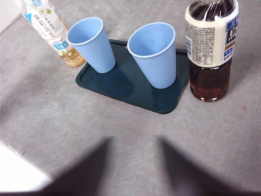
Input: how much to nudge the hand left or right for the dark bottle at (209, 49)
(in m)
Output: It's 0.096 metres right.
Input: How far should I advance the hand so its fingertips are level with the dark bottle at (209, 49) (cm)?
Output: 13.7 centimetres or so.
